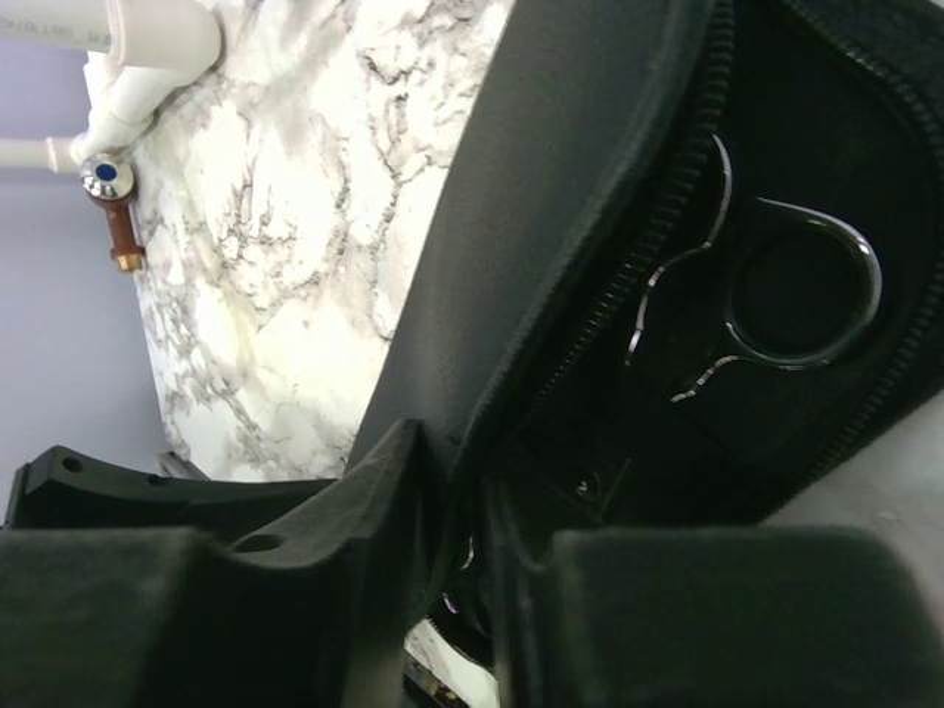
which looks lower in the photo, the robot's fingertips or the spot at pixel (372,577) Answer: the spot at pixel (372,577)
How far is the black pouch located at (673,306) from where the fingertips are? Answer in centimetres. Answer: 6.4
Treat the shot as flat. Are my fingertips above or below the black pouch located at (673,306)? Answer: below
